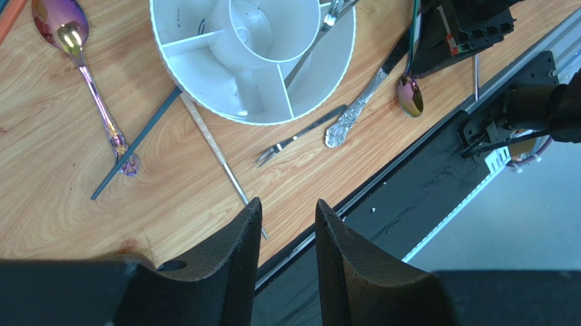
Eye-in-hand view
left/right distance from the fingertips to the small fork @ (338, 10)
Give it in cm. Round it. right 4
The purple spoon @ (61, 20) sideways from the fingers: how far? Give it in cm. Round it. left 18
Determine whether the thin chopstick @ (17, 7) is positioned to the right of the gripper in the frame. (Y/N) N
